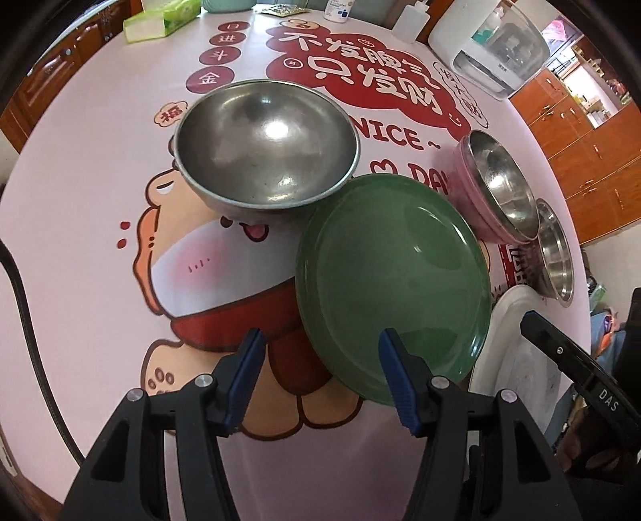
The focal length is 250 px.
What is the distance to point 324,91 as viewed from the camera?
223mm

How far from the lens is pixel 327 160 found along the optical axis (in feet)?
0.478

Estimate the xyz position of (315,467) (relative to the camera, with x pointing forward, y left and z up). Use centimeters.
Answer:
(13.5, 0.3, -13.9)

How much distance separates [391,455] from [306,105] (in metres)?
0.270

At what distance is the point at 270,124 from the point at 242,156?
0.032 meters

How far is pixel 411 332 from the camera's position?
0.171 metres

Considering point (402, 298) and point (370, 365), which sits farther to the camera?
point (402, 298)

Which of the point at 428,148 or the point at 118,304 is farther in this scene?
the point at 428,148

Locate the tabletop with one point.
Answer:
[100, 180]

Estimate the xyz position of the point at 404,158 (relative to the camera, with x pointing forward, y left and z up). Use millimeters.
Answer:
(224, -88, 116)

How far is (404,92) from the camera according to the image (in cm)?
26.8

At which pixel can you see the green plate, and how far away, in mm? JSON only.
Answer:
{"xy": [395, 281], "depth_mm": 177}

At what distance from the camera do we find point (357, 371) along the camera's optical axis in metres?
0.148

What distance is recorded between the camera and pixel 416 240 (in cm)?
18.9

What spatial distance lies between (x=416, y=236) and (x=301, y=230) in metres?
0.093

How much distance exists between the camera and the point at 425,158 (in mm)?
235

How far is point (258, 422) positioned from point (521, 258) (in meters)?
0.344

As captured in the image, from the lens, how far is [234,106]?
0.128 m
